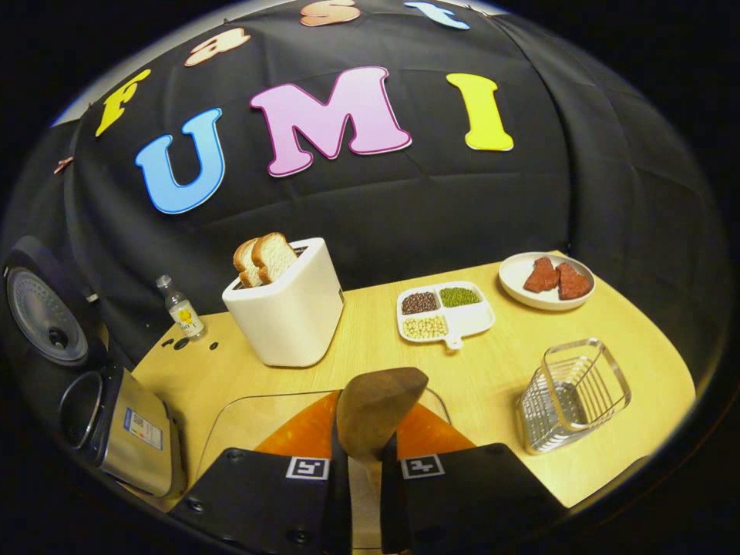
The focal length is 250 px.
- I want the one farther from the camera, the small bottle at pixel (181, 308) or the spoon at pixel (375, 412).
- The farther one is the small bottle.
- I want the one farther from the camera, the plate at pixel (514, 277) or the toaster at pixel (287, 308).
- The farther one is the plate.
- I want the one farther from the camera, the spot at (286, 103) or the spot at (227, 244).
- The farther one is the spot at (227, 244).
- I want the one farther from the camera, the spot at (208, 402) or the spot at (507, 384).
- The farther one is the spot at (208, 402).
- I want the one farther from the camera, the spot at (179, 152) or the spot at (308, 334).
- The farther one is the spot at (179, 152).
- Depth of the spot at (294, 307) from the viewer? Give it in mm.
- About 312 mm.
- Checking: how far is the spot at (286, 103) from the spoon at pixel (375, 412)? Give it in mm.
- Estimated: 657 mm.
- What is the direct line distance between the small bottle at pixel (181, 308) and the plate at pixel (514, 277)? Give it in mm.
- They're about 734 mm apart.
